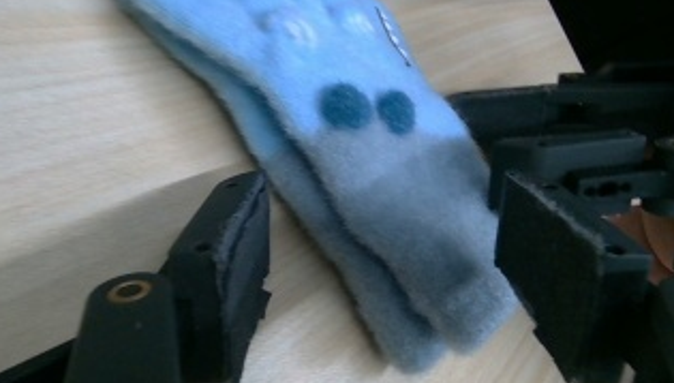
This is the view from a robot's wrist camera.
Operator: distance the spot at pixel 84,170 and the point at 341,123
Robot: ~55mm.
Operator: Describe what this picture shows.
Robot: A fuzzy blue and grey fabric item with two dark teal round patches lies on a light wood-grain surface between black gripper jaws.
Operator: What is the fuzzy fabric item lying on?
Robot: The fuzzy fabric item is lying on a light wood-grain surface.
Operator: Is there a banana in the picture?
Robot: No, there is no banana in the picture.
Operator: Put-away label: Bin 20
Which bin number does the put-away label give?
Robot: Bin 20
